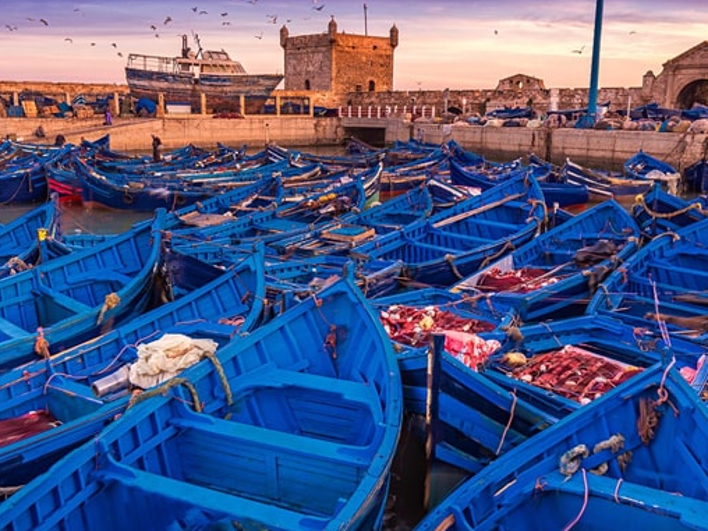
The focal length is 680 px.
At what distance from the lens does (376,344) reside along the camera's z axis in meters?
6.08

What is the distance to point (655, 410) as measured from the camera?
202 inches

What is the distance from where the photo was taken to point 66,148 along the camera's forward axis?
2573cm

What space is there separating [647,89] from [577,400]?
144 ft

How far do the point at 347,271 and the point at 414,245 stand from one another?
5.65 m

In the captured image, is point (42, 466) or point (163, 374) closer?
point (42, 466)

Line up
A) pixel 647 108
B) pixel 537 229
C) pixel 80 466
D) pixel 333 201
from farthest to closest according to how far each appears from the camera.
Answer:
pixel 647 108, pixel 333 201, pixel 537 229, pixel 80 466

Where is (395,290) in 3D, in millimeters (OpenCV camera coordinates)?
(632, 389, 10515)

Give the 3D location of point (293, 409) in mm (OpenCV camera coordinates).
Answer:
(-539, 1270, 5973)

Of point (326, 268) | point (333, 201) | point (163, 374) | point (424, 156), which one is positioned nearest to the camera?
point (163, 374)

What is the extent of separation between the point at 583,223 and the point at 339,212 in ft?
18.7

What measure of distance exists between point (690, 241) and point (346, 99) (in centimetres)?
4602

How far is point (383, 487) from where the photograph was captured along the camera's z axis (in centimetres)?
469

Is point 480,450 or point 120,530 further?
point 480,450

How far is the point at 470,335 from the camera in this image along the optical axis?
7.34 m

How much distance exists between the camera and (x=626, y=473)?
520cm

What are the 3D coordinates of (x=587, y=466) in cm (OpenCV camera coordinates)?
(170, 146, 500)

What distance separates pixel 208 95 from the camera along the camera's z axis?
48.2 m

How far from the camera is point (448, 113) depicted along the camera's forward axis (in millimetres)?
47699

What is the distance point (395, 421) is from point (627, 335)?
371 centimetres

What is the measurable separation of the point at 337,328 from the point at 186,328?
2032 millimetres

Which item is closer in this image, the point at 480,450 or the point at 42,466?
the point at 42,466

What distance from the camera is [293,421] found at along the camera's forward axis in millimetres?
6005
